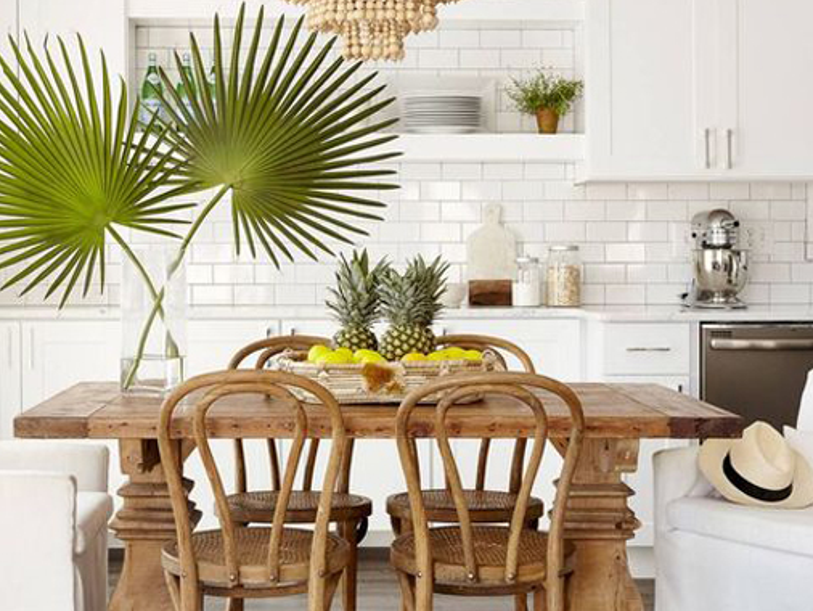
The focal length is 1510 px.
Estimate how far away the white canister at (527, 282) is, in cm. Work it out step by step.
Edge pixels: (526, 256), (526, 308)
True size ≈ 22.8 cm
Size in the image = 308 - 256 = 52 px
Depth = focal length * true size / size in the image = 1510 * 22.8 / 52 = 662.1 cm
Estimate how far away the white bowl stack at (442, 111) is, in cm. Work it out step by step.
Edge pixels: (401, 113), (483, 113)
True size ≈ 35.6 cm
Size in the image = 483 - 401 = 82 px
Depth = focal length * true size / size in the image = 1510 * 35.6 / 82 = 655.6 cm
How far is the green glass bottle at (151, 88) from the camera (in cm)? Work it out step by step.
Edge pixels: (150, 54), (151, 124)
True size ≈ 30.1 cm
Size in the image = sqrt((151 - 150)^2 + (124 - 54)^2) = 70 px
Depth = focal length * true size / size in the image = 1510 * 30.1 / 70 = 649.3 cm
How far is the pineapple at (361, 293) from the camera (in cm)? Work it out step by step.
Edge pixels: (364, 249), (351, 349)
True size ≈ 26.9 cm
Size in the image = sqrt((364 - 351)^2 + (349 - 249)^2) = 101 px
Depth = focal length * true size / size in the image = 1510 * 26.9 / 101 = 402.2 cm
